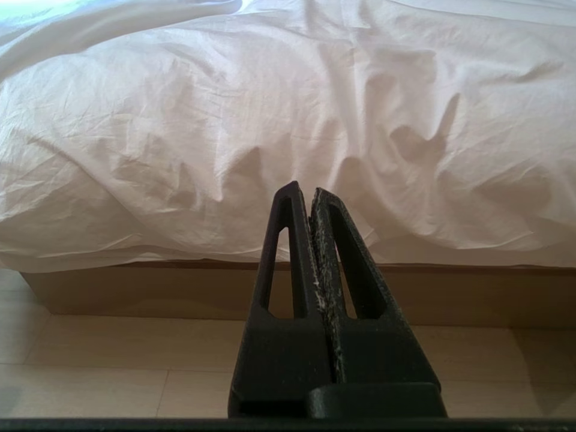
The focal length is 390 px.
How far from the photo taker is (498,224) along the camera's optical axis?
531mm

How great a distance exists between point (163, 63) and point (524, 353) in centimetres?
92.5

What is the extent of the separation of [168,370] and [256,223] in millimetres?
505

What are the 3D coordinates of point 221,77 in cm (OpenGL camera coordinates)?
(-8.7, 18.1, -51.3)

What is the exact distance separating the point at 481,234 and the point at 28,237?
0.625 meters

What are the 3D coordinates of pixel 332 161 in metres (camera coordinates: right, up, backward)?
(0.053, 0.066, -0.478)

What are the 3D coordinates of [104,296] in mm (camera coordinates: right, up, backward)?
(-422, -184, -891)

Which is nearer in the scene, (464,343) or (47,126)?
(47,126)

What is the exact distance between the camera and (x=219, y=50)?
0.546 metres

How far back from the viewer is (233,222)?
527mm

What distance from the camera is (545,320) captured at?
880mm

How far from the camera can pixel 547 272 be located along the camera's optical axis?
0.753m

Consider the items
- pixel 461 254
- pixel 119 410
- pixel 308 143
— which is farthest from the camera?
pixel 119 410

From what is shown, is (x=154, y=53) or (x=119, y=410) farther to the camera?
(x=119, y=410)

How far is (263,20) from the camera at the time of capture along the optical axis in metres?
0.593

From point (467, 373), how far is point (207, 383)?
55.6 centimetres

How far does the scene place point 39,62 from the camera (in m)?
0.557

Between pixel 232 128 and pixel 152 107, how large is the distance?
0.112m

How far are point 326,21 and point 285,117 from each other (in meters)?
0.196

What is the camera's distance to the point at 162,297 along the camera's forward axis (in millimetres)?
885

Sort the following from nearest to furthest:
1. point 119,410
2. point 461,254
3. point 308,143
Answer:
point 308,143 < point 461,254 < point 119,410

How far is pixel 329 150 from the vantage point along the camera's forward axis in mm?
476

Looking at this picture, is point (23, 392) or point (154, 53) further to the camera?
point (23, 392)
